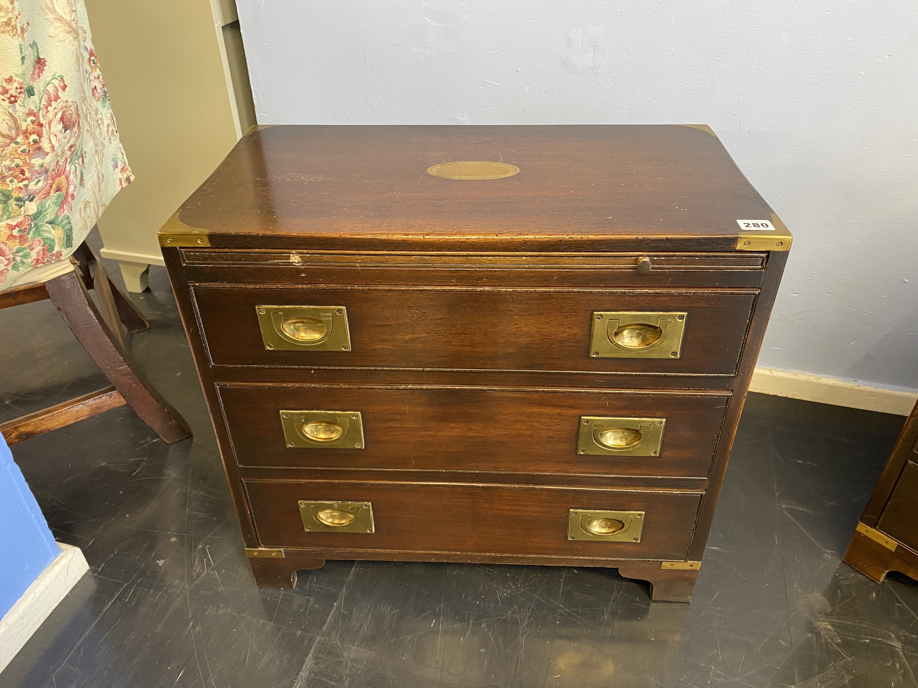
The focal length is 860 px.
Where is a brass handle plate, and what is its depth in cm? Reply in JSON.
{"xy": [304, 327], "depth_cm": 94.1}
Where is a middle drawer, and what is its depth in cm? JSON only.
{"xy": [474, 427], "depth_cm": 99.9}
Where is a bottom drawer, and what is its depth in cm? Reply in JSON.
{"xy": [475, 520], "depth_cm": 108.4}
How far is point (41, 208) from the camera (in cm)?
105.5
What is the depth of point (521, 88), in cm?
129.5
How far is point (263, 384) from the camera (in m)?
0.98
